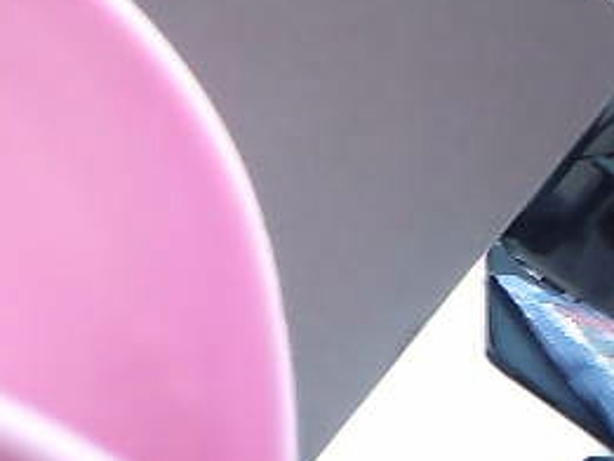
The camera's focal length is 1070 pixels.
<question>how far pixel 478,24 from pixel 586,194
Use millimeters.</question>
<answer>2618 mm</answer>
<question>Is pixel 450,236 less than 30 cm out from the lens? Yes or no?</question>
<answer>no</answer>
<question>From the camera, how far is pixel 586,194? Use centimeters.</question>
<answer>299.0 cm</answer>
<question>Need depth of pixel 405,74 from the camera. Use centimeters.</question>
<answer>47.4 cm</answer>
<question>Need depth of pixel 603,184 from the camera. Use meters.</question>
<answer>2.922 m</answer>
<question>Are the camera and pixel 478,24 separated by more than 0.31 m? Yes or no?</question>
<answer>yes</answer>
